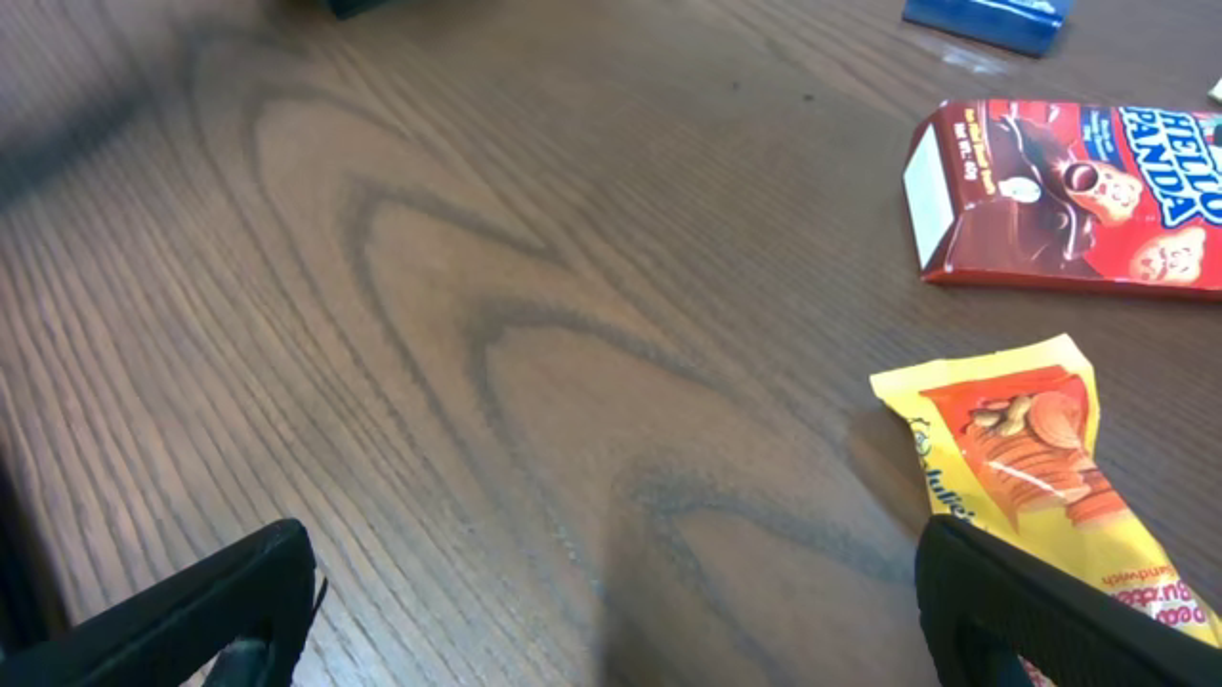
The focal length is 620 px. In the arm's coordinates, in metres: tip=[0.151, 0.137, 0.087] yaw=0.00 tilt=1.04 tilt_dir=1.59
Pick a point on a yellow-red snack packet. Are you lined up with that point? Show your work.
Yellow-red snack packet: at (999, 409)
Spot straight below the gripper: (620, 664)
Offset right in the picture: about 0.116 m
Offset up in the picture: about 0.065 m
Picture right, in the arm's axes = (cos(yaw), sin(yaw)) = (cos(0.00), sin(0.00)) = (1.000, 0.000)
Picture up, in the arm's axes = (-sin(yaw), cos(yaw)) = (0.000, 1.000)
Move = offset right * picture right + offset up * picture up = 0.116 * (1.000, 0.000) + 0.065 * (0.000, 1.000) = (0.116, 0.065) m
New position = tip + move = (0.151, 0.137) + (0.116, 0.065) = (0.267, 0.202) m
Length of the move = sqrt(0.116^2 + 0.065^2) = 0.133 m
Lined up (within 0.02 m)? 0.133 >= 0.02, so no
